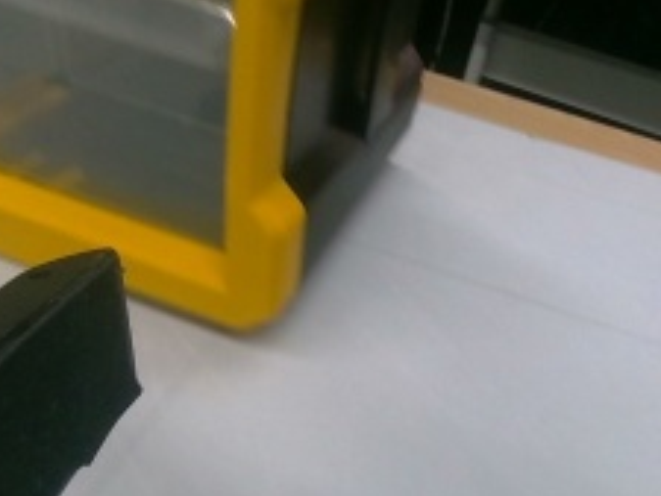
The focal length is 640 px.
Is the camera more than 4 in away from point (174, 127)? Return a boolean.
True
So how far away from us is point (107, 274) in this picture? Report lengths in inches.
Depth: 3.0 in.
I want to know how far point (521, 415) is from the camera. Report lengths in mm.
I'd say 198 mm.
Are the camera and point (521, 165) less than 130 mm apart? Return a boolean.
False
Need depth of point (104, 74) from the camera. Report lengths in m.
It's about 0.183 m away.
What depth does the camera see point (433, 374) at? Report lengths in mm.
It's about 207 mm away.
